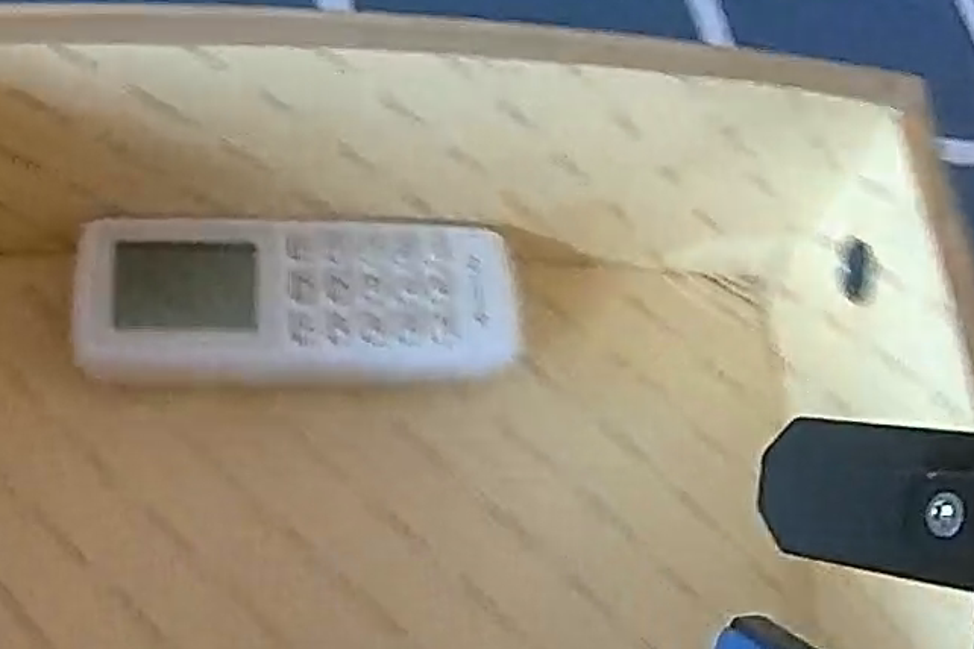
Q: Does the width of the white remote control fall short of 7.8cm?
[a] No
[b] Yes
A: [b]
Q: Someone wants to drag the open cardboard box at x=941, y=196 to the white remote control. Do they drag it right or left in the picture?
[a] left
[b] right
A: [a]
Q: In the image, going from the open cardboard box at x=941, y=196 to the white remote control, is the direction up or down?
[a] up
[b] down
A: [b]
